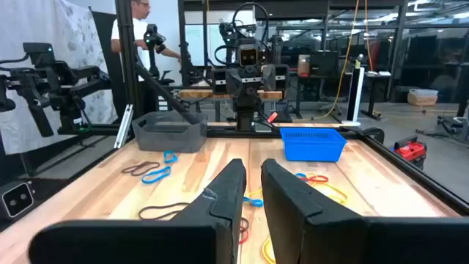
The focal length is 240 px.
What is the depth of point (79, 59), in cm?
322.3
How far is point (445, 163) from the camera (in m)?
2.439
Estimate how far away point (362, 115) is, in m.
4.080
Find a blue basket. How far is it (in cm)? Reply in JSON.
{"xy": [313, 144], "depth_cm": 57.3}
